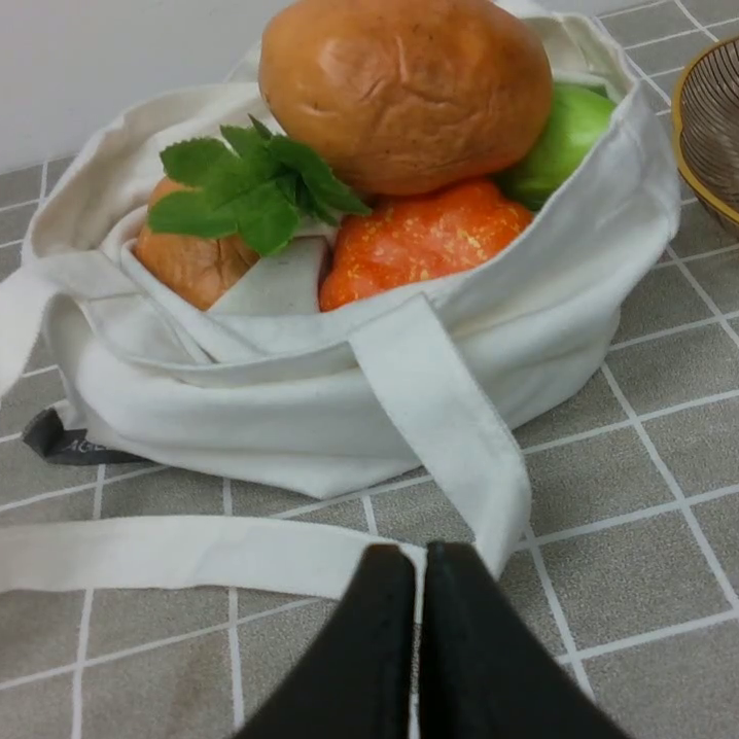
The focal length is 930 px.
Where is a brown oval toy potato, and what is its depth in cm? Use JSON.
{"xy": [406, 83], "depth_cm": 27.3}
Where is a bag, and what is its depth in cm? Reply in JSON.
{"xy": [277, 394], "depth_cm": 26.4}
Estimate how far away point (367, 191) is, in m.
0.302
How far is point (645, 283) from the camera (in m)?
0.379
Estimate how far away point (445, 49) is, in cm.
27.4
